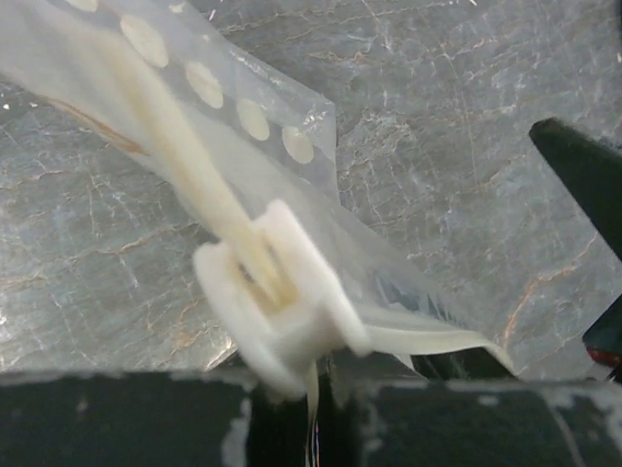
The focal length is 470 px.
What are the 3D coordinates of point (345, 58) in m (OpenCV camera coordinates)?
(0.026, -0.131, 0.354)

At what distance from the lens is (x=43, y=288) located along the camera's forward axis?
0.922ft

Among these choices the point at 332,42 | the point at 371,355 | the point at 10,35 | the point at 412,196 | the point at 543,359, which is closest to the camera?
the point at 371,355

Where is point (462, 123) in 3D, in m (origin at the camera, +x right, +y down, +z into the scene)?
(0.131, -0.095, 0.403)

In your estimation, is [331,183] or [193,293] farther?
[331,183]

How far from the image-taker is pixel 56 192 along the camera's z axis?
28.1 centimetres

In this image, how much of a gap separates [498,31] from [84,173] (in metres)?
0.360

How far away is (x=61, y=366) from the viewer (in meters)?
0.287

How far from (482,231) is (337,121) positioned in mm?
170

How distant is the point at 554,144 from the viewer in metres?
0.170

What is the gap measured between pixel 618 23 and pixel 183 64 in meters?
0.455

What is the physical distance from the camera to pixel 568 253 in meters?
0.468

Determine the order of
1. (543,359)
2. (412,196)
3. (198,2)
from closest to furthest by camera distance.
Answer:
(198,2) < (412,196) < (543,359)

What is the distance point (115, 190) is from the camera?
0.294 metres

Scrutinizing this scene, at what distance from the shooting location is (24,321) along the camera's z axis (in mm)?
278

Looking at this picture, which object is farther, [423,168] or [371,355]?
[423,168]

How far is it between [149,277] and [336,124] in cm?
17.2

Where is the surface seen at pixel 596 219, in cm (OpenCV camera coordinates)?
(11.0, -0.5, 18.0)

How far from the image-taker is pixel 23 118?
10.69 inches

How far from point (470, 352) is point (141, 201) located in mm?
231

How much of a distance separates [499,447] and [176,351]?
0.308 m

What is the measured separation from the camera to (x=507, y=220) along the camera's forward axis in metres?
0.431

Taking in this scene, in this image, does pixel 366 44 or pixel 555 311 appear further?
pixel 555 311
